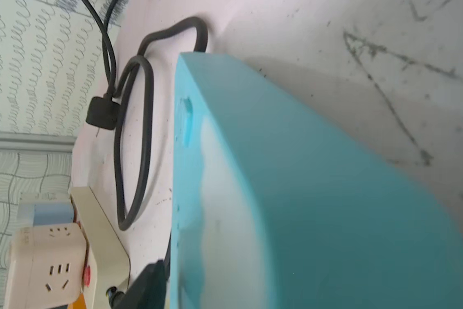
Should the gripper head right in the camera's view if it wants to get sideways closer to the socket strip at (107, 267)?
no

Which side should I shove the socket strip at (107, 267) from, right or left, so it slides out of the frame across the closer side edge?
right

